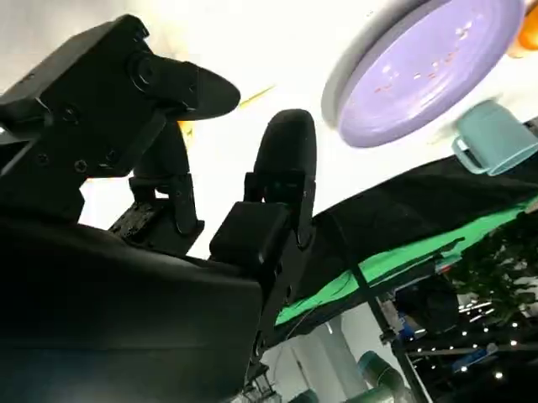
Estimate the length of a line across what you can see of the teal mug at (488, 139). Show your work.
True span ≈ 11.5 cm
Edge pixels: (463, 114), (514, 165)
Apparent span = √((514 - 463)² + (165 - 114)²) = 72 px
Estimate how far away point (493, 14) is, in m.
0.307
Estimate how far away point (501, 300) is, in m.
3.308
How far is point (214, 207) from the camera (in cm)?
43.0
